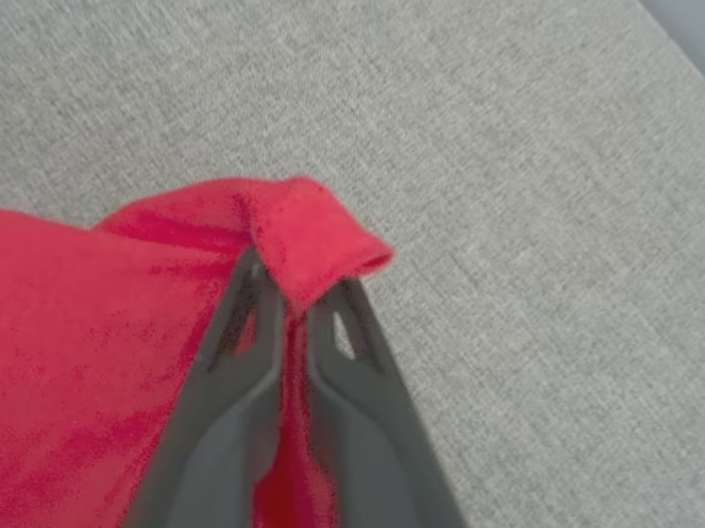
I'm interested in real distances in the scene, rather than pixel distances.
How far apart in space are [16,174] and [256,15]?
0.256ft

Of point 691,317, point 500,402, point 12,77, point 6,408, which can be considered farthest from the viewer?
point 691,317

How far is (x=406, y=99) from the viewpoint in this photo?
0.200m

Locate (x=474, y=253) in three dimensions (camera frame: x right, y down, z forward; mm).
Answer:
(32, -3, 197)

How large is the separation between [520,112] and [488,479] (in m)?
0.102

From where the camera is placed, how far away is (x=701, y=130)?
0.239 m

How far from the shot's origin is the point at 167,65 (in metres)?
0.180

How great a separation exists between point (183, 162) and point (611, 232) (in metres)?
0.124

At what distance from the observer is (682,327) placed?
21.5 cm

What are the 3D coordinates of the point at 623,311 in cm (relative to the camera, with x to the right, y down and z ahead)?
(7.4, 1.3, 20.9)

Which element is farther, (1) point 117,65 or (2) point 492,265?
(2) point 492,265

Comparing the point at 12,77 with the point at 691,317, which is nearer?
the point at 12,77

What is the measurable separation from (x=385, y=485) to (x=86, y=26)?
0.154m

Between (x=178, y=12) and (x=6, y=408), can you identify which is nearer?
(x=6, y=408)

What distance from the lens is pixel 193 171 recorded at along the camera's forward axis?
17.7cm

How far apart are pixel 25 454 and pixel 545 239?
143 mm

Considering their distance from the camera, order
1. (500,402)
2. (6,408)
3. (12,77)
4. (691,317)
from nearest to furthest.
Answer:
(6,408) → (12,77) → (500,402) → (691,317)

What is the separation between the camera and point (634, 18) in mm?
243

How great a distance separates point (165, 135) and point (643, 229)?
0.459 feet

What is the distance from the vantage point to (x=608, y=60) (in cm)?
23.1

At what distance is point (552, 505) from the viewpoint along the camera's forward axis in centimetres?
19.0

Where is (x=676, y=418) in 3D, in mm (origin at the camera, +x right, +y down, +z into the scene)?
(87, 41, 208)

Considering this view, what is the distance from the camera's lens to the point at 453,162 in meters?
0.201
